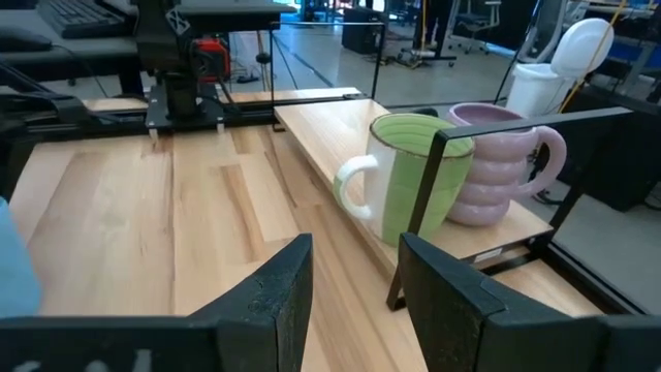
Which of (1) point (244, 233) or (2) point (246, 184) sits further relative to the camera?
(2) point (246, 184)

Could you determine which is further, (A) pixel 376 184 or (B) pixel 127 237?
(B) pixel 127 237

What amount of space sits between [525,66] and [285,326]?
2705mm

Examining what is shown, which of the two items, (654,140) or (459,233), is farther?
(654,140)

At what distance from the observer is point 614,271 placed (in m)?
1.52

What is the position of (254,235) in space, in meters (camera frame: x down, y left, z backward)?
(0.054, 0.084, -0.379)

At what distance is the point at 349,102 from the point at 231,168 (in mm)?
266

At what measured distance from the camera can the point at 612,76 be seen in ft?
9.35

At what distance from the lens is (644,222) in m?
1.85

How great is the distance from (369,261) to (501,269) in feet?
0.47

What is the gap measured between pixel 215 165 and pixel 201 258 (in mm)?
188

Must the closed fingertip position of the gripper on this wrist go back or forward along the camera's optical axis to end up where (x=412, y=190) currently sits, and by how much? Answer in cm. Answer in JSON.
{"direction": "forward", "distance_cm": 14.8}

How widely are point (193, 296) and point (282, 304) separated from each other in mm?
281

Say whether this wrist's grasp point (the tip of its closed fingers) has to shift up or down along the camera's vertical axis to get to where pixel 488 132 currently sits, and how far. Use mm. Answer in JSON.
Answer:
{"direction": "up", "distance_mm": 54}

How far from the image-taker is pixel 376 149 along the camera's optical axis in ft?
0.87

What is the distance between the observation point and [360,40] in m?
4.11

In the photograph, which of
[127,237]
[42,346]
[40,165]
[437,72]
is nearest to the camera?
[42,346]

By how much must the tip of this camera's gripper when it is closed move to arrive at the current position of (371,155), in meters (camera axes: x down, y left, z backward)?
(-0.044, -0.024, -0.161)

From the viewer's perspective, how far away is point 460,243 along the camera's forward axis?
32.3 cm

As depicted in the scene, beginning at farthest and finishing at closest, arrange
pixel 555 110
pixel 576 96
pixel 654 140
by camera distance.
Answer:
pixel 555 110 → pixel 576 96 → pixel 654 140

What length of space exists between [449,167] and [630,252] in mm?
2005

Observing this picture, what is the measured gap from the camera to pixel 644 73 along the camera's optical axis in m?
2.99

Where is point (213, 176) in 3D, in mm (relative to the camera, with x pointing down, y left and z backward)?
(-16, 162, -471)

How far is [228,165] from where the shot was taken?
0.50 metres

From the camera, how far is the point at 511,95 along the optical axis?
2.38 m

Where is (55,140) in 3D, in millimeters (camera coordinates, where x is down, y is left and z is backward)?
(-75, 428, -517)

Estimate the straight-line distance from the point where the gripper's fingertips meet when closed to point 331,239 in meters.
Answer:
0.28
